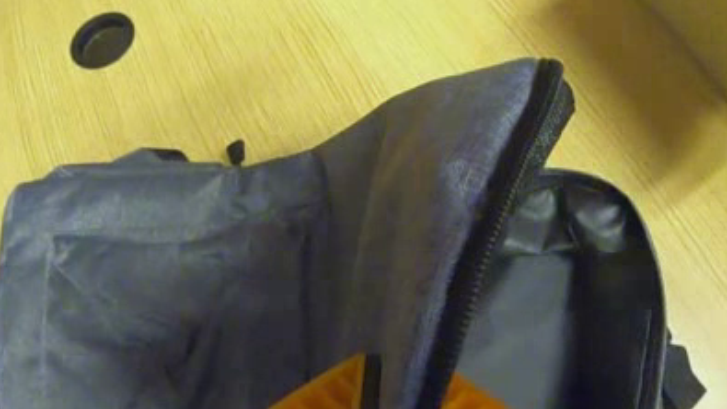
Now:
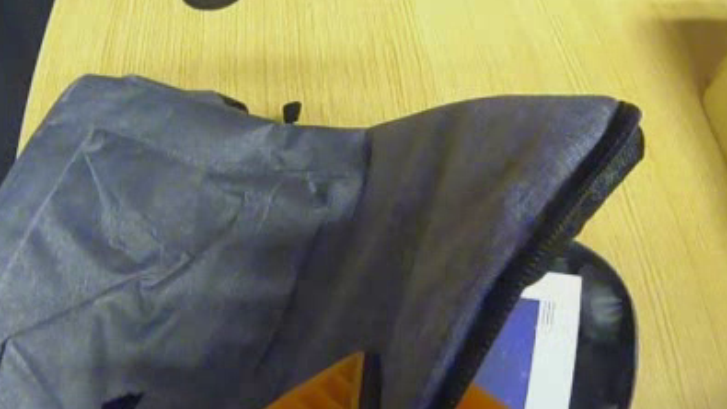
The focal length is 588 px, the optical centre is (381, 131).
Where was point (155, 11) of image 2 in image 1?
[56, 85]
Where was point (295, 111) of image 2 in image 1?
[238, 150]
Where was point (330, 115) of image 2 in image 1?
[271, 131]
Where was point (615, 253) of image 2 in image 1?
[594, 159]
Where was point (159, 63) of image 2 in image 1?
[83, 138]
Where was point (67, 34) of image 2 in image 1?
out of view
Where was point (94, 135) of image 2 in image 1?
[56, 244]
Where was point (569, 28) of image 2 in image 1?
out of view
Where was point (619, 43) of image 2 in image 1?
out of view
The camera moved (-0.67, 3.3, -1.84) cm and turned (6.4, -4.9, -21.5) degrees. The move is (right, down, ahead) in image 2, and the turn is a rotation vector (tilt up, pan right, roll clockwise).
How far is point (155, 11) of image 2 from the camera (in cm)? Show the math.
Same point in image 1: (56, 85)
Lens distortion: too large to triangulate
Estimated depth: about 46.2 cm
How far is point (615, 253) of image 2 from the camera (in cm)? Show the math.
Same point in image 1: (594, 159)
Lens distortion: too large to triangulate
Estimated depth: about 38.1 cm
